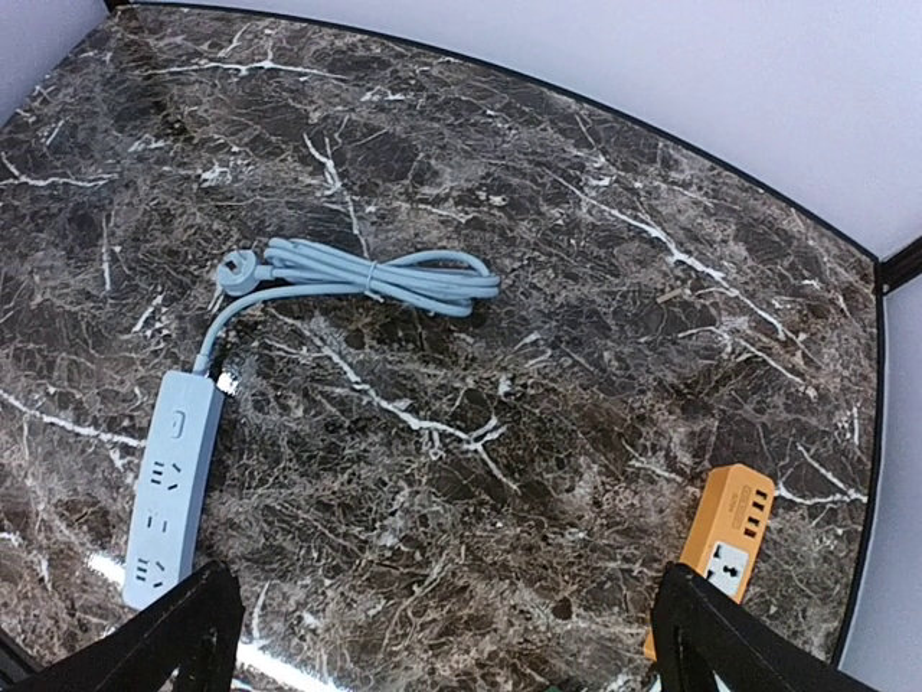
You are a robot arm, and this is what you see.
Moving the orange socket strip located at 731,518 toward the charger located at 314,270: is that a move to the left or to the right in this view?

Left.

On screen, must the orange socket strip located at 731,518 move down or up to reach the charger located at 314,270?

Up.

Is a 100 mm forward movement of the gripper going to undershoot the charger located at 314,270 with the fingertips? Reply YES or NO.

YES.

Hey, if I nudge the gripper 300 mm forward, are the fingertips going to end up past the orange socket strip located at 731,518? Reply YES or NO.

YES.

